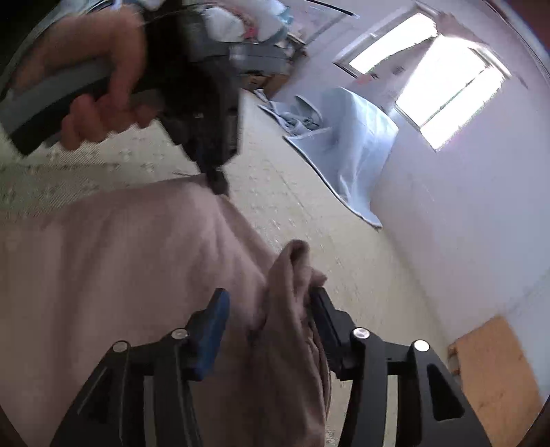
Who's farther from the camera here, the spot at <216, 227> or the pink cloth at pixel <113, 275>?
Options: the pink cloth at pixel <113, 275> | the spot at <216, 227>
the spot at <216, 227>
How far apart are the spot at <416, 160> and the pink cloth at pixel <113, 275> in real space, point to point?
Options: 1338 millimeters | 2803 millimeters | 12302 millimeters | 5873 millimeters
1338 millimeters
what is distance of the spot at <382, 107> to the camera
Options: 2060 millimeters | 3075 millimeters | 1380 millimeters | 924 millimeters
924 millimeters
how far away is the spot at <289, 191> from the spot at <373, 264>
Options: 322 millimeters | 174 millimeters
322 millimeters
